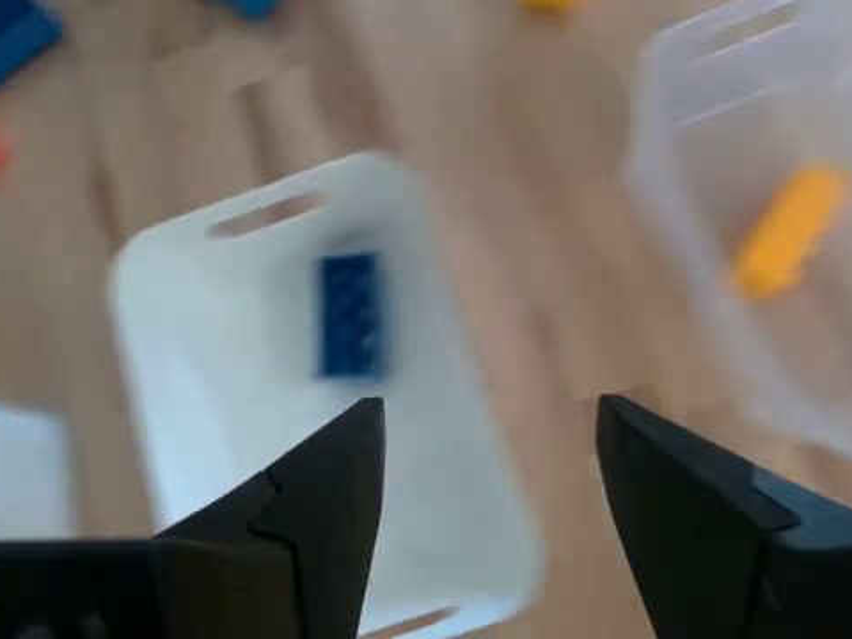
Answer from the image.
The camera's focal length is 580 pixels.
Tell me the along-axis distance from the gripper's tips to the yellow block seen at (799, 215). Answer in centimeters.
18.4 cm.

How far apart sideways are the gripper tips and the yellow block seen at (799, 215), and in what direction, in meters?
Right by 0.165 m.

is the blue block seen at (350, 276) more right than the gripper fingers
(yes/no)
No.

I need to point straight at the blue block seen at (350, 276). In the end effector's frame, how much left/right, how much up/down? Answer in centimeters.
Left by 5.7 cm; down by 2.7 cm.

